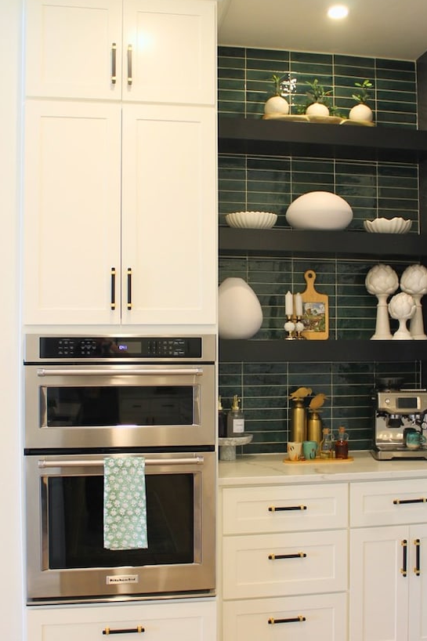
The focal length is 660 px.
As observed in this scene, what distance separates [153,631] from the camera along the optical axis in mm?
2451

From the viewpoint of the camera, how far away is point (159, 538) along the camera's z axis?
2.48m

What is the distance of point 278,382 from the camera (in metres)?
3.13

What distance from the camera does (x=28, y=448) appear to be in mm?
2420

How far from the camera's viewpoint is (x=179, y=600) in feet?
8.11

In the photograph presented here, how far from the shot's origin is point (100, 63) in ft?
8.21

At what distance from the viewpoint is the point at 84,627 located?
2415mm

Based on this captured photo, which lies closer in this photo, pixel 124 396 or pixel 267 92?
pixel 124 396

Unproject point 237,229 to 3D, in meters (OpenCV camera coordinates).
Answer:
(0.10, -0.39, 2.84)

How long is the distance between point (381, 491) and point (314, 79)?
1.95 m

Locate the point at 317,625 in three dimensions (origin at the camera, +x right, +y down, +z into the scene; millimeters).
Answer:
(420, 1232, 2630)

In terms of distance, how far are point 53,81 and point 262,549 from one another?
196cm

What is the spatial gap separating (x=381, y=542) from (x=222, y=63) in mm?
2279

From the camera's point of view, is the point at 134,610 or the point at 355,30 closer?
the point at 134,610

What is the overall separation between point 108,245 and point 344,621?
1.77 meters

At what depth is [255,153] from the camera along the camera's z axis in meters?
3.11

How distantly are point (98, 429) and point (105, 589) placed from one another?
597 mm

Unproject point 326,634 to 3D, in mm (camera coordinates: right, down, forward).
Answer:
(456, 1268, 2631)

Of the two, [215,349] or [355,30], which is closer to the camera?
[215,349]

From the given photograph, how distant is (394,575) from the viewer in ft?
8.82

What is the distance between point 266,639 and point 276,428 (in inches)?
36.4
